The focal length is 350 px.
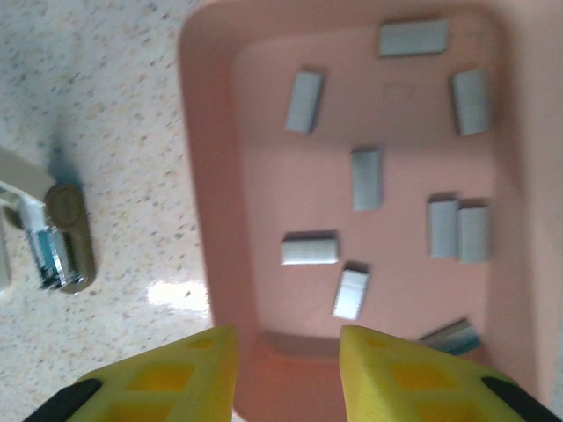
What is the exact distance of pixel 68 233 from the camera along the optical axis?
0.182 metres

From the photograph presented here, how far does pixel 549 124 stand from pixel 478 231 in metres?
0.051

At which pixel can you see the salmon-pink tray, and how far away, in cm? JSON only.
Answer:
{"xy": [220, 176], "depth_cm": 15.2}

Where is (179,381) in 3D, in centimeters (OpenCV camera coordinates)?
(-2.1, 3.4, 7.0)

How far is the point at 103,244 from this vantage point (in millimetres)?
197

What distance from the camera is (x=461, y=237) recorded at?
156 millimetres

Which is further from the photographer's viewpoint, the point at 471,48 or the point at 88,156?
the point at 88,156

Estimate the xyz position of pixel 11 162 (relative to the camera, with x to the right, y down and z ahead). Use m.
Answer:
(-0.120, -0.023, 0.151)

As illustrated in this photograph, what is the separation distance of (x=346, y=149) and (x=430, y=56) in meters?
0.052

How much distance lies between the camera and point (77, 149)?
0.610 ft

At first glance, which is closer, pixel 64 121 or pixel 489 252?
pixel 489 252

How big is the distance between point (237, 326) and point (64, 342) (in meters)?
0.133

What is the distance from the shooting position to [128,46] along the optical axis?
168 mm

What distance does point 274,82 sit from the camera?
0.159 meters

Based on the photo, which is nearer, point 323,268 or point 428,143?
point 428,143

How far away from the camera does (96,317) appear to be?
210mm

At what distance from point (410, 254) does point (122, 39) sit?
0.577 feet

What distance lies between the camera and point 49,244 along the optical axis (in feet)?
0.595
